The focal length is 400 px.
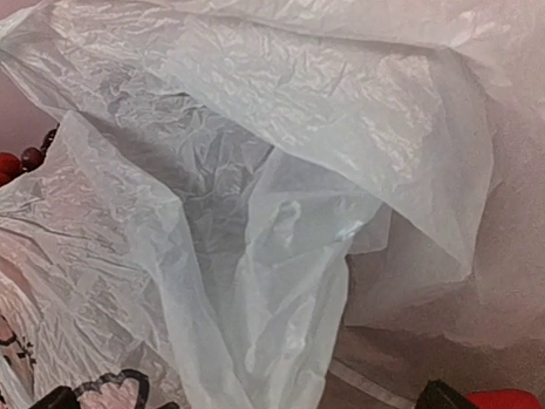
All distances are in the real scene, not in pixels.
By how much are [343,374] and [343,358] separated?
1.2 centimetres

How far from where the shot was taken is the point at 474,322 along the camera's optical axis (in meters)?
0.228

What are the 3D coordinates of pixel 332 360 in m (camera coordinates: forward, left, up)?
(0.258, -0.042, -0.107)

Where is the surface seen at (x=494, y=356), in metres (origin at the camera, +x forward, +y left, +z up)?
(0.211, -0.140, -0.095)

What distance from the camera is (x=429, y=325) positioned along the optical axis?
242 millimetres

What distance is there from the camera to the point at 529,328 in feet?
0.685

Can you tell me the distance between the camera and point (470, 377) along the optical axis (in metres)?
0.211

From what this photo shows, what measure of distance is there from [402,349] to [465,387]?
0.165 ft

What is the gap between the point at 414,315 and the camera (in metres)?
0.248

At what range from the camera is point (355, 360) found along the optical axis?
0.251 metres

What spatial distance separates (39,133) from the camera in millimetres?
720

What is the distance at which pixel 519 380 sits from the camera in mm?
195

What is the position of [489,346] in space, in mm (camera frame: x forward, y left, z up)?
(217, -139, -89)

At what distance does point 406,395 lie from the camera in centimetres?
22.2
